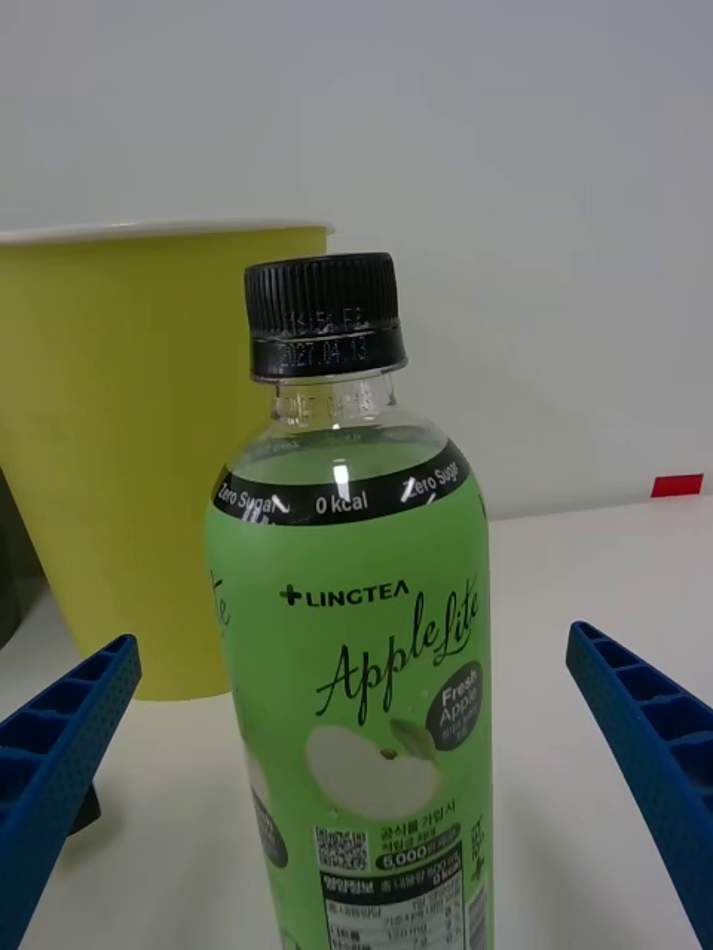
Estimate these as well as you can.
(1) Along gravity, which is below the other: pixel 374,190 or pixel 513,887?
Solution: pixel 513,887
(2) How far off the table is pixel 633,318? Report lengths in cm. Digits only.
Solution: 15.4
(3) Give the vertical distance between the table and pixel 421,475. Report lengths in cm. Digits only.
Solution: 16.8
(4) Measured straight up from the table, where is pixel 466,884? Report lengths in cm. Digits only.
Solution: 6.4
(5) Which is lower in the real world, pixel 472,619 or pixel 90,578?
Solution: pixel 90,578
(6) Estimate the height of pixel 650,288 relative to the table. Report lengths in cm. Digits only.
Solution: 17.6
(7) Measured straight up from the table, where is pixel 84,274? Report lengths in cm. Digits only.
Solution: 21.3
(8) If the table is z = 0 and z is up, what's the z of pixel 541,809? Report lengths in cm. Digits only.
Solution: 0.0
